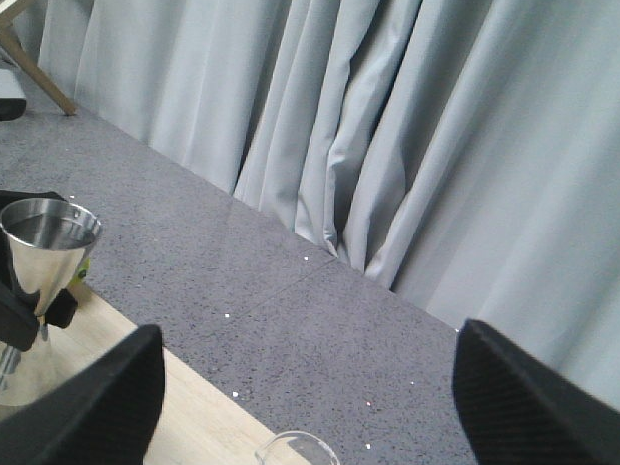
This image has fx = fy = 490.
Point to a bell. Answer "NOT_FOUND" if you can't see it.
NOT_FOUND

From where the camera sits, does the jigger at [44, 254] lie nearer than the surface at [491, 144]? Answer yes or no. Answer "NOT_FOUND" if you can't see it.
Yes

